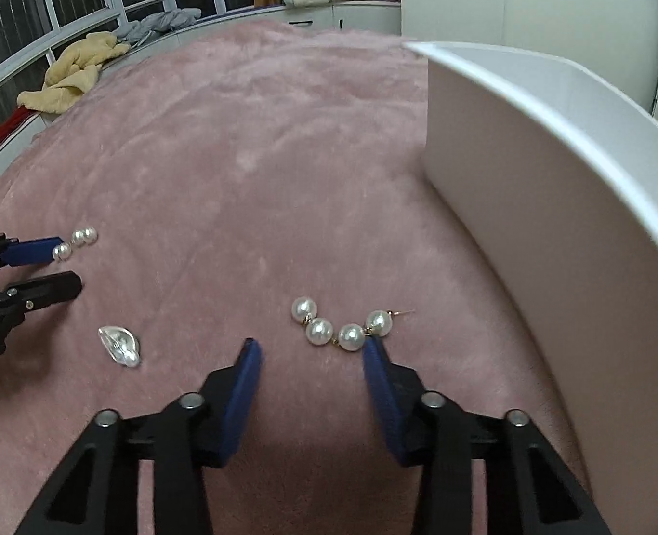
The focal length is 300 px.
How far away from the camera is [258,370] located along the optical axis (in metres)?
0.115

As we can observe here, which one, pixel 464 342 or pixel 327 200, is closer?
pixel 464 342

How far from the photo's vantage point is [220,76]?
32.3 centimetres

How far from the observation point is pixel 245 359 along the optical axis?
102 millimetres

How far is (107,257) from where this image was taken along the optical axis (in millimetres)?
152

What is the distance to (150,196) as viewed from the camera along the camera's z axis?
18.0 cm

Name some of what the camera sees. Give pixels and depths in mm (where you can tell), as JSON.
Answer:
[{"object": "pearl", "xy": [120, 345], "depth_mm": 124}, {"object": "white window-seat cabinet", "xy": [341, 12]}, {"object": "white rectangular storage box", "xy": [554, 216], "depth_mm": 88}]

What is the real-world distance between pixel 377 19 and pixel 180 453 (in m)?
1.562

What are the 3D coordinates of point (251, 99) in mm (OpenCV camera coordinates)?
(-77, -173, 262)

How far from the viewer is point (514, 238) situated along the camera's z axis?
12.2 cm

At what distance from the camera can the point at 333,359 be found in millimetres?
123

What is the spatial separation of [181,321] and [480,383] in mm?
148

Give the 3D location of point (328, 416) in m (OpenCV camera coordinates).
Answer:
(0.000, 0.060, 0.110)

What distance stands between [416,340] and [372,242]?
0.190 feet

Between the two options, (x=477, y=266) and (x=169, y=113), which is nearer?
(x=477, y=266)

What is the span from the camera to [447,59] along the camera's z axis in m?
0.108

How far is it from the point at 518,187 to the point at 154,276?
0.195 metres

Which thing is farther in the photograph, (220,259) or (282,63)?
(282,63)
